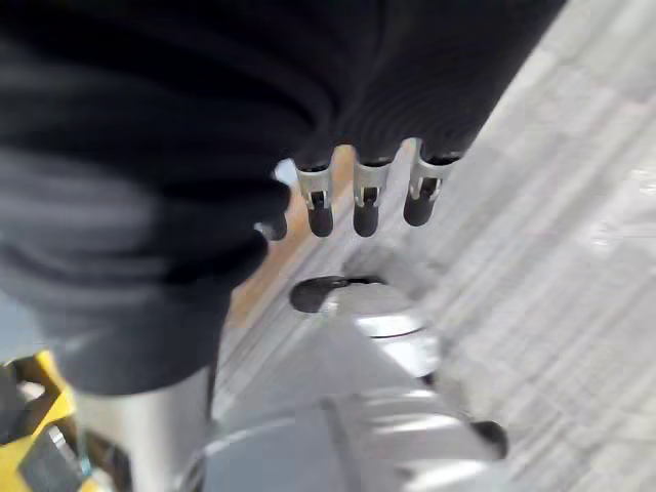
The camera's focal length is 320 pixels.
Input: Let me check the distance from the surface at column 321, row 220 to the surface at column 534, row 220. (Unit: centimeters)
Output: roughly 51.6 cm
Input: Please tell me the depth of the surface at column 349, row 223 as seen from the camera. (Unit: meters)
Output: roughly 0.611 m
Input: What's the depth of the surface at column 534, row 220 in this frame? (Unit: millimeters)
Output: roughly 536 mm
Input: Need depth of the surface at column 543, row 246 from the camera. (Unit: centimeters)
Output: roughly 53.1 cm
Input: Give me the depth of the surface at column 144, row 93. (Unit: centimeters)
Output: roughly 4.7 cm
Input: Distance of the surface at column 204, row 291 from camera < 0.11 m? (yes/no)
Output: yes
